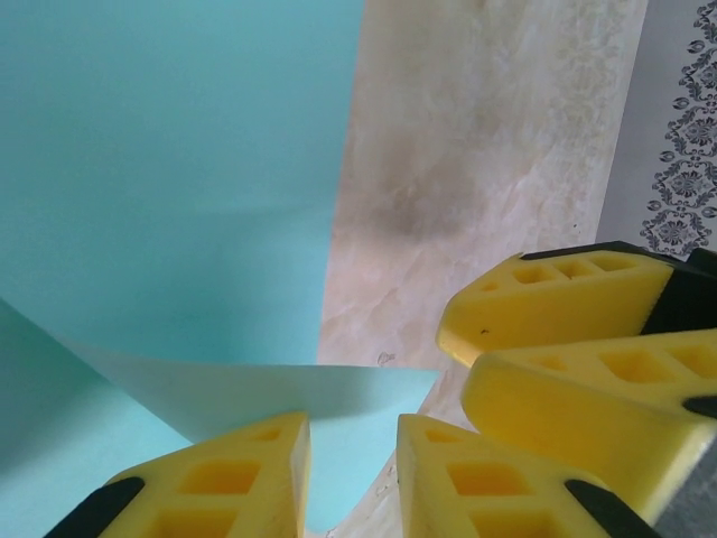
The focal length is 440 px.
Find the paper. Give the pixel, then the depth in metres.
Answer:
(169, 168), 0.094 metres

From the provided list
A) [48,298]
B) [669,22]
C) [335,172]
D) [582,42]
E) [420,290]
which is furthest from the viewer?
[669,22]

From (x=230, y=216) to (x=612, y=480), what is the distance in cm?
9.5

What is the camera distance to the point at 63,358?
0.284ft

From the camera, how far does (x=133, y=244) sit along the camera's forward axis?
92 mm

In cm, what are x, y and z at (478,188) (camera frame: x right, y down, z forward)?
(6.4, -4.2, 22.1)

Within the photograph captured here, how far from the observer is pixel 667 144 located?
50.8cm

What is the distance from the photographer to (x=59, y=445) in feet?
0.296

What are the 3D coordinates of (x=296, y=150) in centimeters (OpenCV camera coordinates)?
(-1.5, -3.4, 12.1)

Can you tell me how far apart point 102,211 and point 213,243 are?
0.089ft

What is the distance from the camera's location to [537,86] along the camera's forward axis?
0.252m

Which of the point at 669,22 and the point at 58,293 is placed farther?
the point at 669,22

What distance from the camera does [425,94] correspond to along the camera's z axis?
164mm

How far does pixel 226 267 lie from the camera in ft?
0.369

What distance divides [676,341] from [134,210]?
0.356 ft

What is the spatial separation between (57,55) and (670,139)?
0.613 meters

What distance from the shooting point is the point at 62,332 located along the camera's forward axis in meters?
0.085
